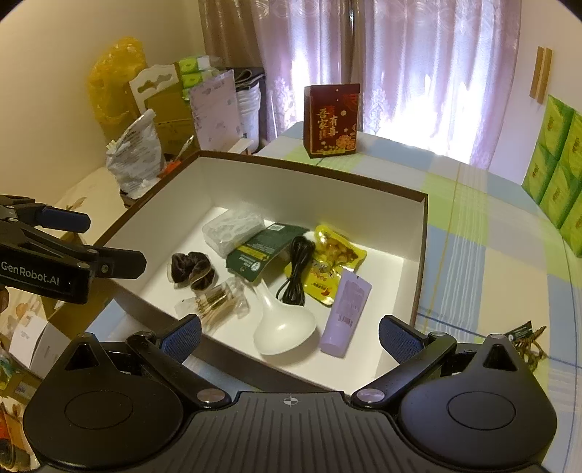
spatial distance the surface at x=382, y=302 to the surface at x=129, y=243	341 millimeters
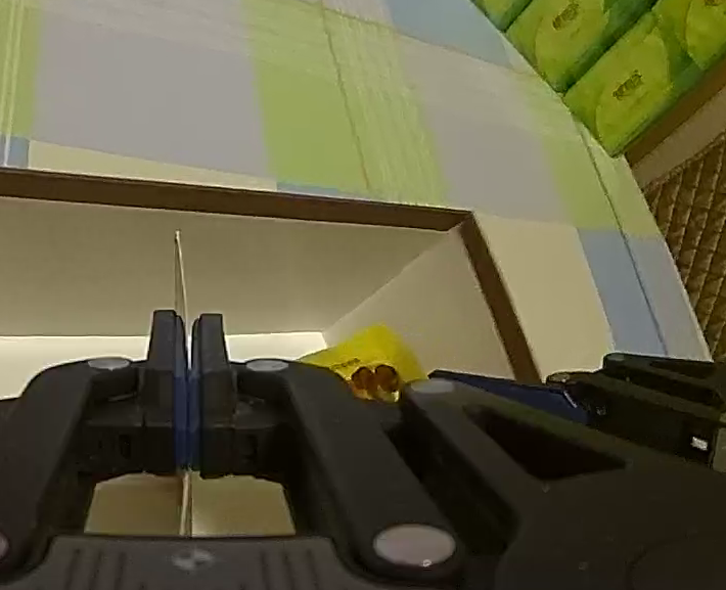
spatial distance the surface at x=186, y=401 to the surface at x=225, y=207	154 millimeters
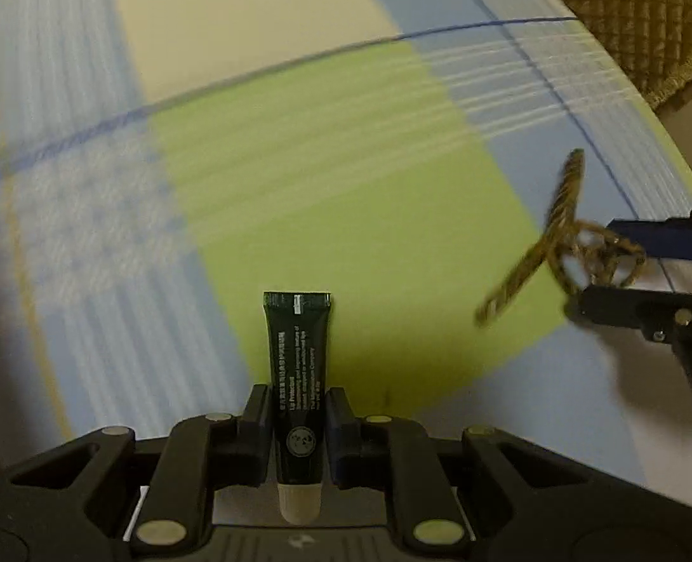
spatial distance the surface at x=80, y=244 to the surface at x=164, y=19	137 millimeters
